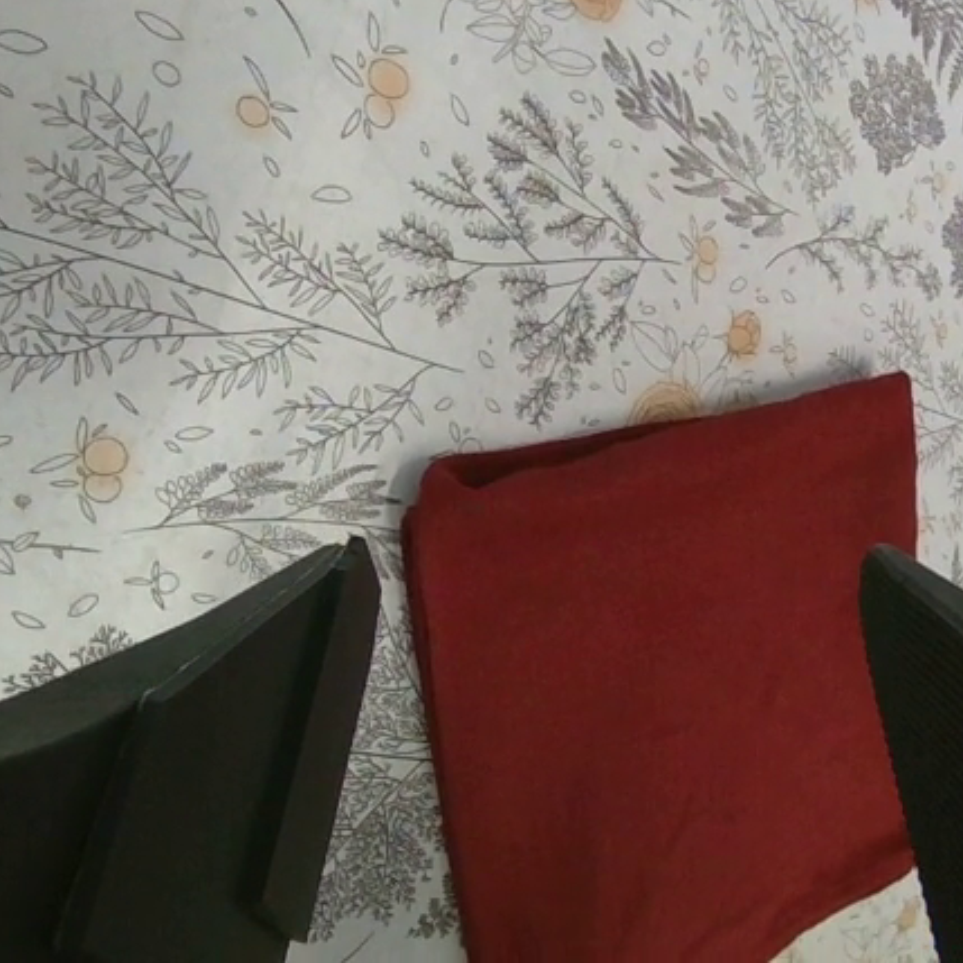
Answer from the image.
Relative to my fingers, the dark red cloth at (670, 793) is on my right.
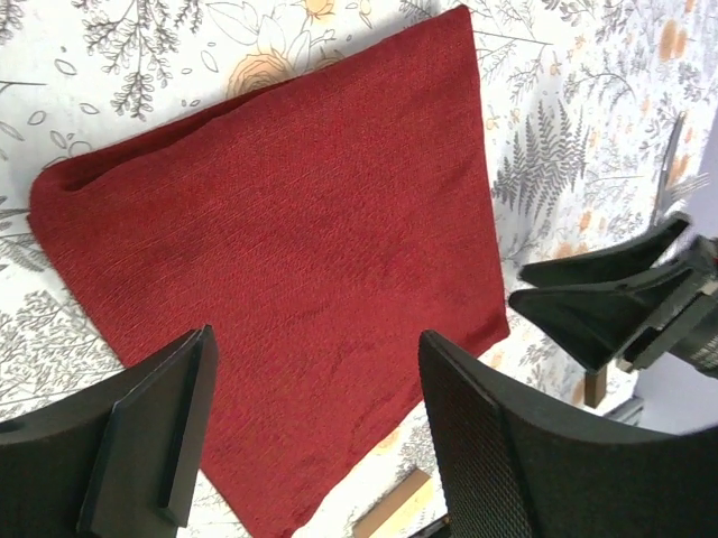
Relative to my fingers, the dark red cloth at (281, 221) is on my left.
